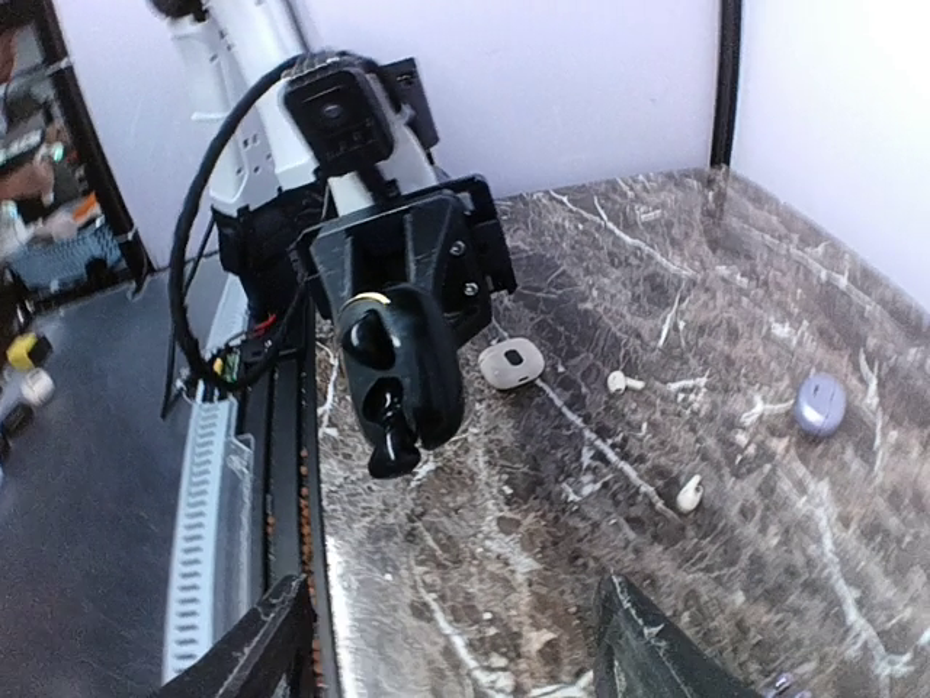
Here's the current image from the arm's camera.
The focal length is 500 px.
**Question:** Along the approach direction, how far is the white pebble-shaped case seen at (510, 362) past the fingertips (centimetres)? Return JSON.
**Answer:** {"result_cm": 30.6}

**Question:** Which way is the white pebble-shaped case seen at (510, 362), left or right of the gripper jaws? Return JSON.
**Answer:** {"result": "right"}

